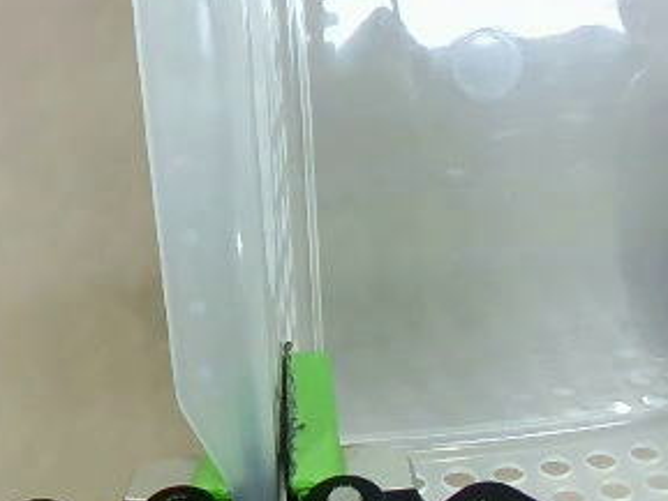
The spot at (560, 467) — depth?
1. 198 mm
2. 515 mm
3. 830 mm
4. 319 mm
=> 1
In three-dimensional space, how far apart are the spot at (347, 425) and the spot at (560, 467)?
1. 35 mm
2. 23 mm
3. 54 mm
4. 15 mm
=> 3
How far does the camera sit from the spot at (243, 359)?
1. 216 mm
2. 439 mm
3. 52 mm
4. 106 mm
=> 4
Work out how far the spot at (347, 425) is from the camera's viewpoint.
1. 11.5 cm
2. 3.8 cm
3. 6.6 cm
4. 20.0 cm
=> 4
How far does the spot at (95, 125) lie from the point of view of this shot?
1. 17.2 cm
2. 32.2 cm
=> 1
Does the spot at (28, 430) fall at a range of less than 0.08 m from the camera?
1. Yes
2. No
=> 2
